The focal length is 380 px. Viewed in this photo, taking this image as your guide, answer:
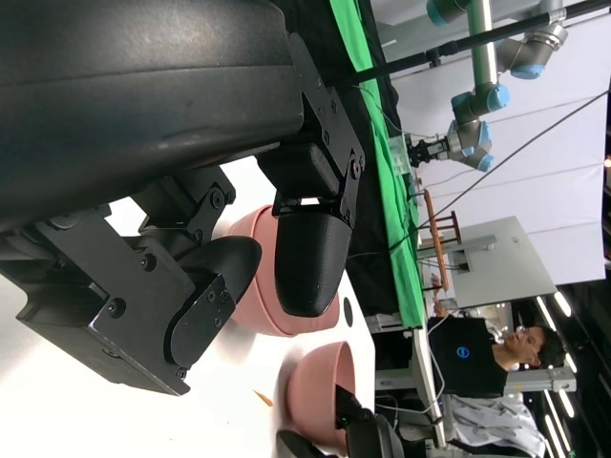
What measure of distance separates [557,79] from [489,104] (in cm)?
100.7

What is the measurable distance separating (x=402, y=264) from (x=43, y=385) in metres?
1.02

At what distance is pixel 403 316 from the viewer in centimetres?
120.8

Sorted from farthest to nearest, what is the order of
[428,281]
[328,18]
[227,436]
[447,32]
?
[447,32]
[428,281]
[328,18]
[227,436]

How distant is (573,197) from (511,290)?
3.849 ft

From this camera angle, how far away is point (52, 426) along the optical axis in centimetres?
17.5

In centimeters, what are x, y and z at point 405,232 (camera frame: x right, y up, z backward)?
(28.9, -1.0, -115.7)

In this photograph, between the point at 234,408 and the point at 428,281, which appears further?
the point at 428,281

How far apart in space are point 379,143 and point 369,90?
0.14 m

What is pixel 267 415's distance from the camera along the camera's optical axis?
1.184 ft

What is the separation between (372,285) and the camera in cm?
117.6

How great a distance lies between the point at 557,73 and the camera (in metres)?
1.98

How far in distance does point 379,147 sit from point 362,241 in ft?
0.90

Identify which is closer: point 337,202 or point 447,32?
point 337,202

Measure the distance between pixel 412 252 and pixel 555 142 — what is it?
145.2cm

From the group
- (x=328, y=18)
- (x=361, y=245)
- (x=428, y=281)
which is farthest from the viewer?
(x=428, y=281)

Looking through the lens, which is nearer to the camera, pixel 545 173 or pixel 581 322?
pixel 545 173

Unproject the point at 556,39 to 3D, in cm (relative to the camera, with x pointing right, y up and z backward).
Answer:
(105.2, 81.4, -160.6)

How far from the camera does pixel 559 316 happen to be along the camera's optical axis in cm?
359.9

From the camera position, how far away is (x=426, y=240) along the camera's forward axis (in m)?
1.70

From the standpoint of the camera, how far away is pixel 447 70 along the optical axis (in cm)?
187.0

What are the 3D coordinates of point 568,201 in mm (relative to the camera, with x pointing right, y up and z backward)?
(1599, 170, -2326)

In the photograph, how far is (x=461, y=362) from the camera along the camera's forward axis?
165.2 cm
